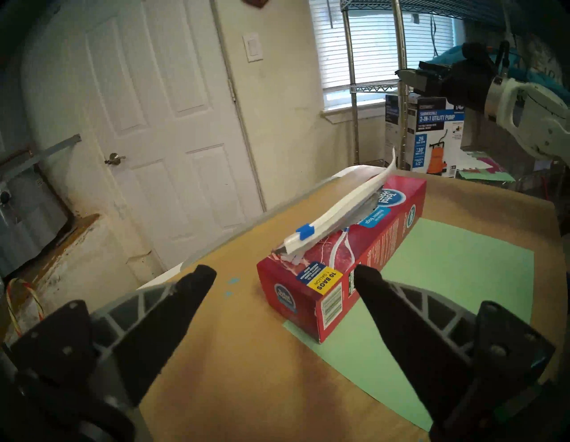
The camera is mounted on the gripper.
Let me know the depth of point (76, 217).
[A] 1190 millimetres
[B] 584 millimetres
A

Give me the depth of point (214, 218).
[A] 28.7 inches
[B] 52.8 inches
B

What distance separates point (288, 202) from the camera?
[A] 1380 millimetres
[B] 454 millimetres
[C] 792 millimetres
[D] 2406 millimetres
B

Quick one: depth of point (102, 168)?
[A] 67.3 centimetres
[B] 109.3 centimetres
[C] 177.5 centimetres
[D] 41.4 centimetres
B

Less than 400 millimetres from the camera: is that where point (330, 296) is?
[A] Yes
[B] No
A

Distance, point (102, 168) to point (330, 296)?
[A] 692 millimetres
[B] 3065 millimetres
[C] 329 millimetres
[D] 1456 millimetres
D

